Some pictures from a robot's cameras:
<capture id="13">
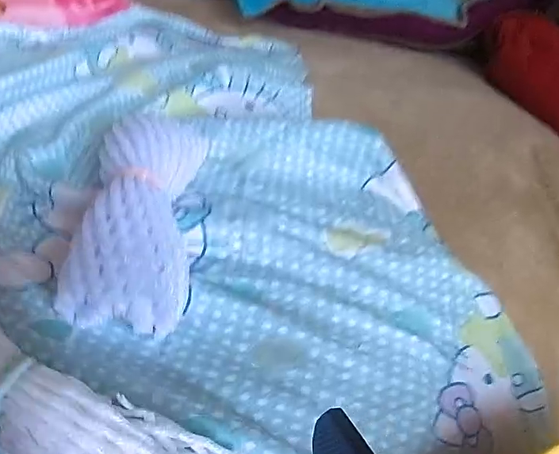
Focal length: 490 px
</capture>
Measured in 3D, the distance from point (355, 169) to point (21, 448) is 24 cm.
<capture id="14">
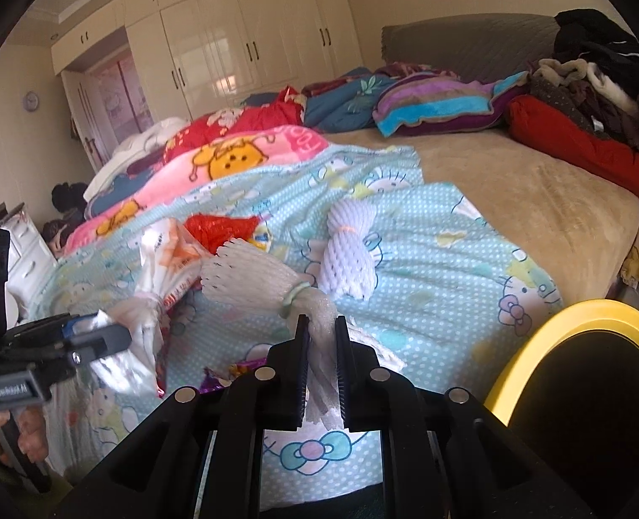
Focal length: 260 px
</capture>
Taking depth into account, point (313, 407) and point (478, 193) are 38 cm apart.
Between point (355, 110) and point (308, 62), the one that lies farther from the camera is point (308, 62).
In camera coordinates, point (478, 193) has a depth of 34 cm.
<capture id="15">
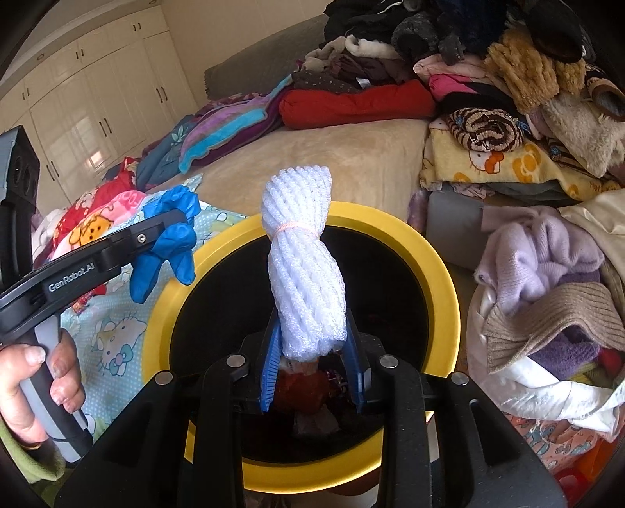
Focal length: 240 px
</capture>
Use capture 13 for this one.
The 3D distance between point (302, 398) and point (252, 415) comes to 2 cm.
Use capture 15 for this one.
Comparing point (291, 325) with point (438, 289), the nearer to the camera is point (291, 325).
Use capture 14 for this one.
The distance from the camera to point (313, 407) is 12 cm.
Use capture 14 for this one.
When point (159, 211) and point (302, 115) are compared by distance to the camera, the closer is point (159, 211).
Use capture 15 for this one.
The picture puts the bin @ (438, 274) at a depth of 16 cm.
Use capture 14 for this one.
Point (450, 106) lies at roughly 55 cm from the camera.
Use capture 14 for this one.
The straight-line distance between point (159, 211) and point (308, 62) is 261 cm.
